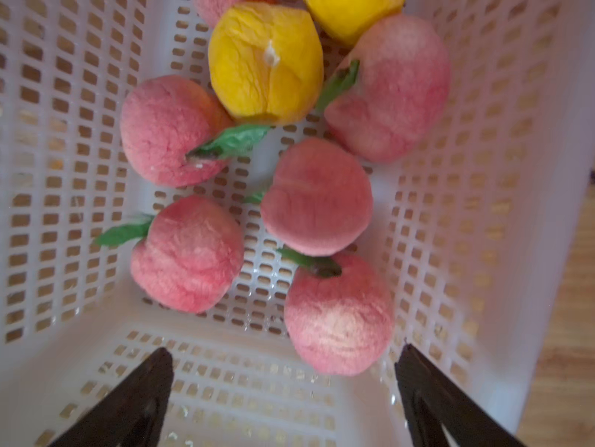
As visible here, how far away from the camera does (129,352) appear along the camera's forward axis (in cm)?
17.9

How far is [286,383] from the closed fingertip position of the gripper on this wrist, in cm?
10.9

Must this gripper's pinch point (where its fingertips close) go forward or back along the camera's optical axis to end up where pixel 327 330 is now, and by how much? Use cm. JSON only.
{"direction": "forward", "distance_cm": 4.4}

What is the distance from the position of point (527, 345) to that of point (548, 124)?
78 mm

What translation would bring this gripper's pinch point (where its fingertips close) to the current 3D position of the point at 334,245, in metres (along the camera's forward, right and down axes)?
(0.049, 0.025, -0.037)

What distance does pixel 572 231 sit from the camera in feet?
0.308

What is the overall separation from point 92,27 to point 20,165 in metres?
0.087

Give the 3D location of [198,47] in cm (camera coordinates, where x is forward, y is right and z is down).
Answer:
(18.7, -7.7, -12.7)

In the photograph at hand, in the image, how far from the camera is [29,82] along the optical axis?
122mm

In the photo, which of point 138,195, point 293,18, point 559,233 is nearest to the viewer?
point 559,233

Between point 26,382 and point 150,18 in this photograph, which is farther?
point 150,18

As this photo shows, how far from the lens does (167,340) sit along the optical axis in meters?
0.195

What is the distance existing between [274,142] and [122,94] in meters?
0.111

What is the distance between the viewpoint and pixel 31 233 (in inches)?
5.34

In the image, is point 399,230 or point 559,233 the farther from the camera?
point 399,230

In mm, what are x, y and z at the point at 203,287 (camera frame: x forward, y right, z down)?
(148, -56, 35)

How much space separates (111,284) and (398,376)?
207 millimetres

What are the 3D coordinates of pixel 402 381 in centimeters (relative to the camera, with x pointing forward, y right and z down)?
(10.0, 4.1, 5.7)

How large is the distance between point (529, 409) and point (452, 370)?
17.7 centimetres

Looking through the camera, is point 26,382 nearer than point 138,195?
Yes

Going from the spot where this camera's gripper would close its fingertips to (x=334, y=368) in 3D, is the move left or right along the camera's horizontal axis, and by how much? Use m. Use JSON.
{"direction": "right", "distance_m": 0.025}

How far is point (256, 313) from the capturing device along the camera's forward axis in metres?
0.209

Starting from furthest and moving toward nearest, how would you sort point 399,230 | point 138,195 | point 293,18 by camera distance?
point 138,195
point 399,230
point 293,18

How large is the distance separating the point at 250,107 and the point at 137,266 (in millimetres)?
108

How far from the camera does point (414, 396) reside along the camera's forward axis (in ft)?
0.297

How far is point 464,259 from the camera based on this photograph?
0.121 metres

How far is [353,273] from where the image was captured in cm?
15.3
